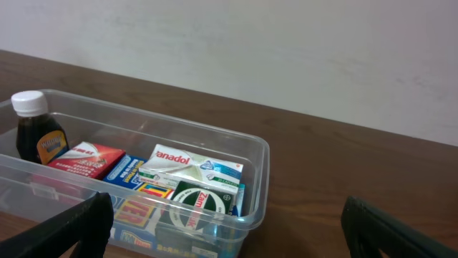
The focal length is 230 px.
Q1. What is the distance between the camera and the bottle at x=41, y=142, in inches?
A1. 10.7 in

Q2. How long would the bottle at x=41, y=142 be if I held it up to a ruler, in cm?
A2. 8.5 cm

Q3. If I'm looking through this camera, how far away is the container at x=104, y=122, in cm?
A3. 32.4 cm

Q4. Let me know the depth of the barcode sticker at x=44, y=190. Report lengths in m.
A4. 0.227 m

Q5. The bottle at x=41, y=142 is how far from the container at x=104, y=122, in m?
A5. 0.074 m

